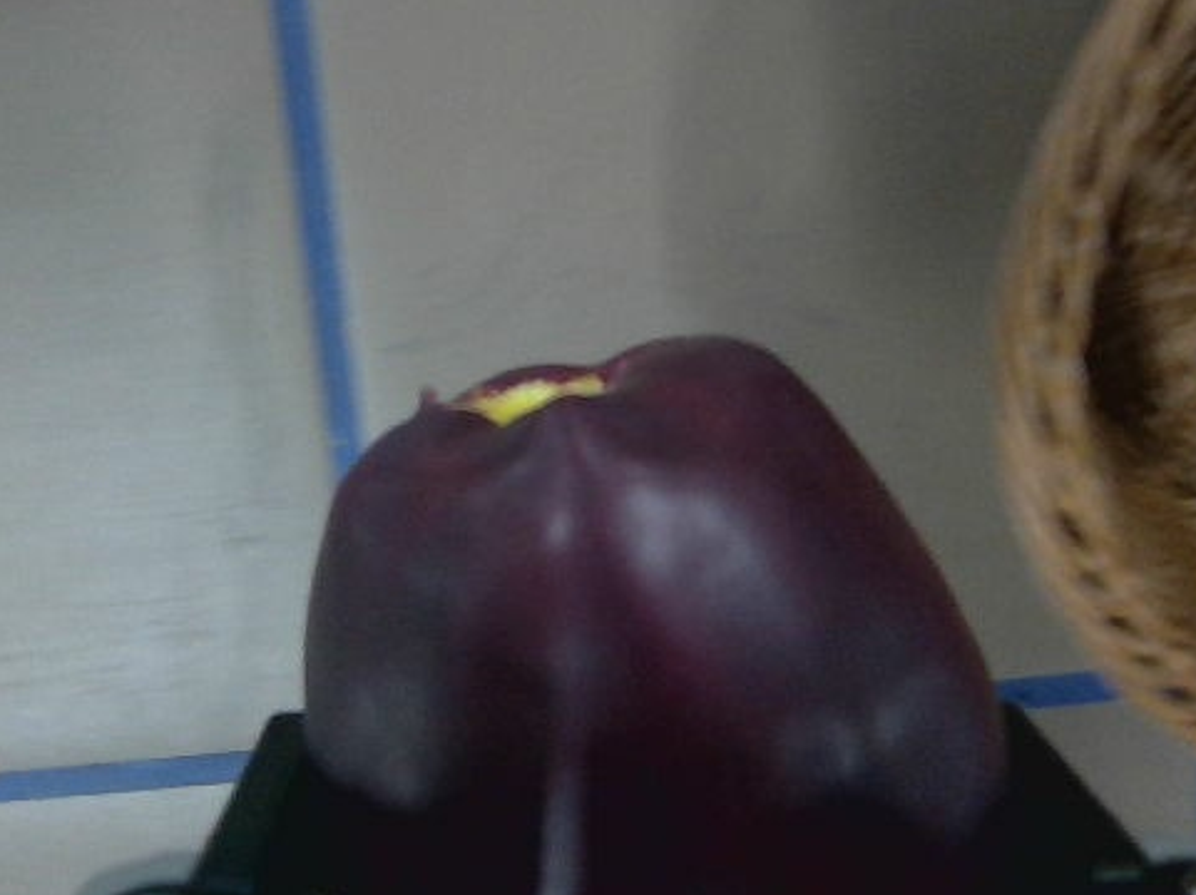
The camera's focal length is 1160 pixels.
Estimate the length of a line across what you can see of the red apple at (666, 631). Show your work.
Actual size ≈ 8.5 cm
Edge pixels: (307, 631), (968, 631)
Apparent size = 968 - 307 = 661 px
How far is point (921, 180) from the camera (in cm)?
29.3
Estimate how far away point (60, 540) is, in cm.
32.2
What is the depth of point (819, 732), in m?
0.129
